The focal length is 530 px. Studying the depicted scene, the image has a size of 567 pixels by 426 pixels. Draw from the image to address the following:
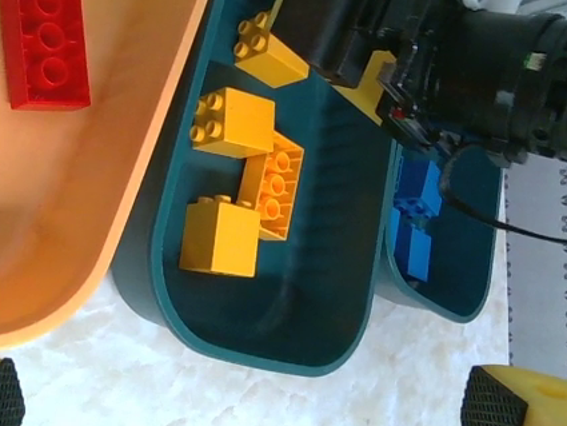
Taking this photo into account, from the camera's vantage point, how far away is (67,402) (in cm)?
25.4

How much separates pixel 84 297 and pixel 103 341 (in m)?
0.085

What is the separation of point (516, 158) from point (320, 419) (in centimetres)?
25.0

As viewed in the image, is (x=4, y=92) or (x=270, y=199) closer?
(x=4, y=92)

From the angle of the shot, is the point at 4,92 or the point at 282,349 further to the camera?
the point at 282,349

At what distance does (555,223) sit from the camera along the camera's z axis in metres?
0.700

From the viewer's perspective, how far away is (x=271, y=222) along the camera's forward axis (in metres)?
0.341

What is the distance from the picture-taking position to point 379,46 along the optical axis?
234 mm

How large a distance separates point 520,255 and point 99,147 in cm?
63.2

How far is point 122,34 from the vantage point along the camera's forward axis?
0.275 meters

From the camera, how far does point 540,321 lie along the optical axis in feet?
2.304

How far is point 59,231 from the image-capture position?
0.761 feet

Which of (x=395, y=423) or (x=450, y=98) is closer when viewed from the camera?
(x=450, y=98)

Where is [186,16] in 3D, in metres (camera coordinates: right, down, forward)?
(-0.046, -0.093, 0.242)

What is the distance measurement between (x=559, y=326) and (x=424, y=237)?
35.3 cm

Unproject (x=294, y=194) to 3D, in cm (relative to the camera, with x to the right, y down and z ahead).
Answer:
(0.6, -1.2, 34.3)

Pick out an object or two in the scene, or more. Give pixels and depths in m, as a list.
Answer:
- orange tub [140, 139]: 0.222 m

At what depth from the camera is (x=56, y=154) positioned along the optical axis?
25.1 cm
